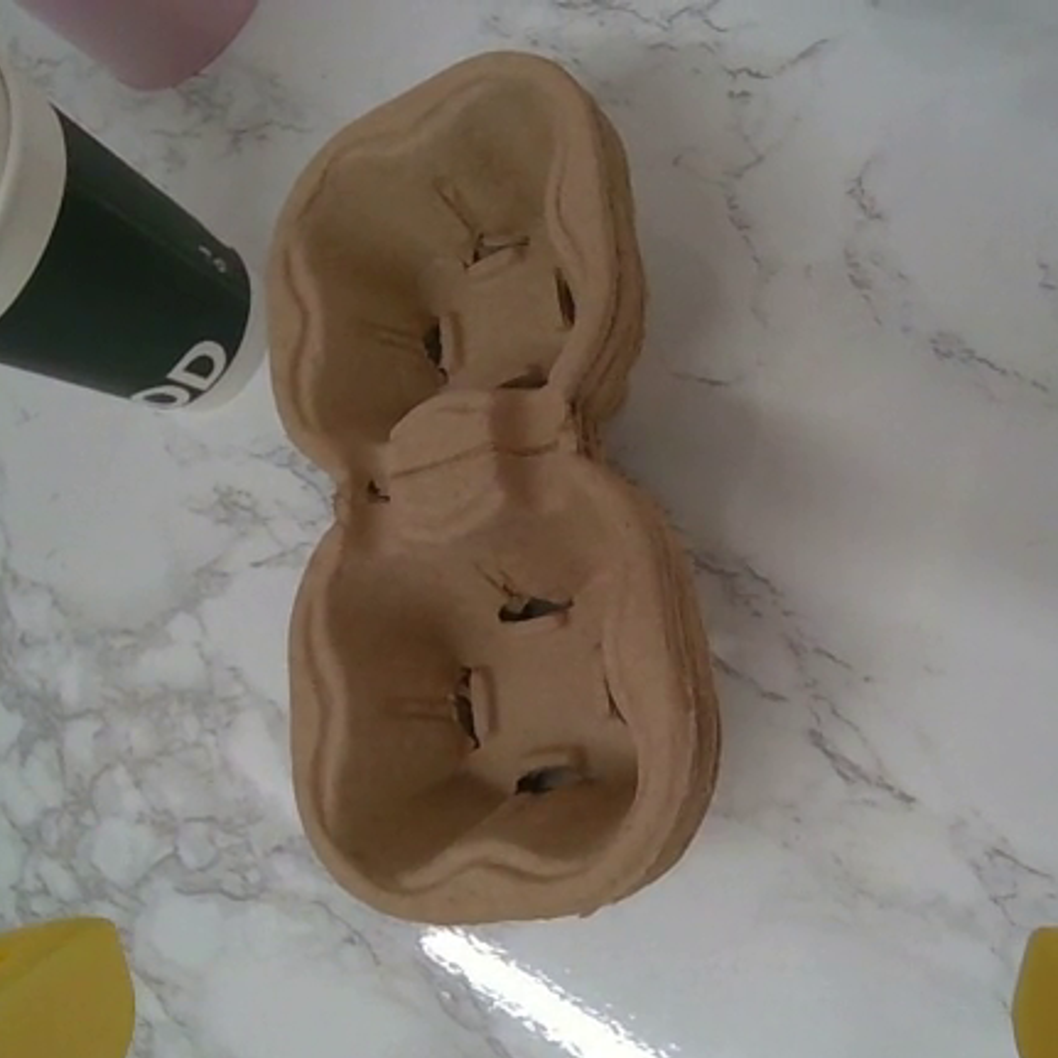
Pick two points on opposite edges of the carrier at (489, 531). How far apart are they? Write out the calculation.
True size ~ 21.2 cm
Endpoints: (454, 68), (519, 919)
Apparent size = sqrt((519 - 454)**2 + (919 - 68)**2) = 853 px
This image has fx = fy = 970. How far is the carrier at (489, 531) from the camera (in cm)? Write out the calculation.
Distance from the camera = focal length * true size / apparent size = 970 * 21.2 / 853 = 24.1 cm
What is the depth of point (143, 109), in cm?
40.5
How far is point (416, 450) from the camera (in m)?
0.239
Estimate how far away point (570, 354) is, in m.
0.222
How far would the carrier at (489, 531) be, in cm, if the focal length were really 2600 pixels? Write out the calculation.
Distance from the camera = focal length * true size / apparent size = 2600 * 21.2 / 853 = 64.6 cm
